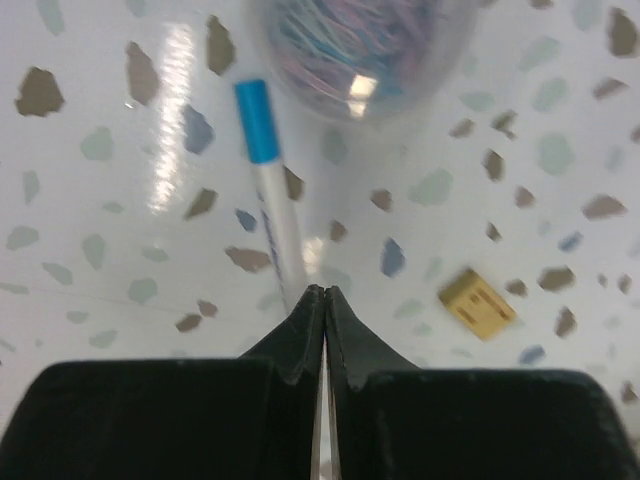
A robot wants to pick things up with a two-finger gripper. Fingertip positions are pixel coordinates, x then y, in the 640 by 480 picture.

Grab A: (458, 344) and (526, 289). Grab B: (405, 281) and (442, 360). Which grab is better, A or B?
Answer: A

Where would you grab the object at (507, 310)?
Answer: [[442, 329], [509, 270]]

